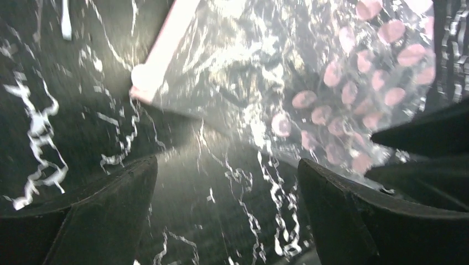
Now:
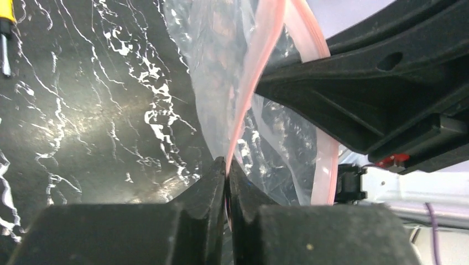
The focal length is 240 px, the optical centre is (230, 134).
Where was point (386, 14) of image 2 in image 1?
moved
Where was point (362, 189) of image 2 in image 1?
out of view
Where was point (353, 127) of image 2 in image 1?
moved
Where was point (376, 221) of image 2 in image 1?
on the gripper
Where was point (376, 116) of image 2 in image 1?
moved
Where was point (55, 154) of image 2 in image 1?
[124, 158]
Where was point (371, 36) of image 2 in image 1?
moved
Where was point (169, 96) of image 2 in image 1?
[282, 84]
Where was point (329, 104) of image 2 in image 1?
moved
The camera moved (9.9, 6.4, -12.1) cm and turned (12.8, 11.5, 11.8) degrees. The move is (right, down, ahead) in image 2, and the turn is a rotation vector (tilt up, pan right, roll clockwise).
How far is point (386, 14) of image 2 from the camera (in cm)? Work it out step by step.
Match in image 1: it moved, so can't triangulate
Depth ≈ 10.9 cm
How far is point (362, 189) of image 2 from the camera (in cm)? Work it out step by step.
Match in image 1: out of view, so can't triangulate
Depth ≈ 45.4 cm
